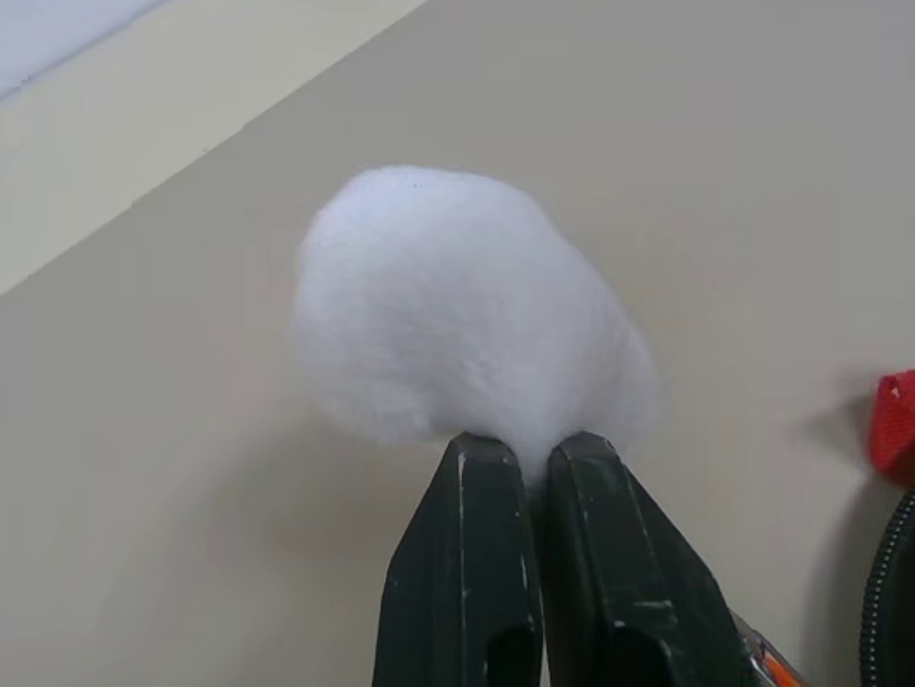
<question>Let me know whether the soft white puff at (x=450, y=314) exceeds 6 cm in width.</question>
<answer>no</answer>
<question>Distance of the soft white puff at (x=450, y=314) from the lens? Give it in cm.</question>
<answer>8.9</answer>
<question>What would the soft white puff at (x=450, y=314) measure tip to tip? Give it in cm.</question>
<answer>6.0</answer>
